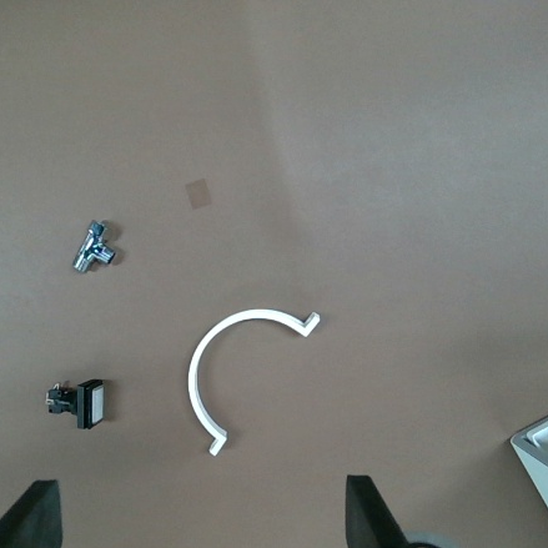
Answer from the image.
### Next target the white curved clip: what gripper-frame move gets the fingertips there?
8.6 centimeters right; 0.4 centimeters up; 37.6 centimeters forward

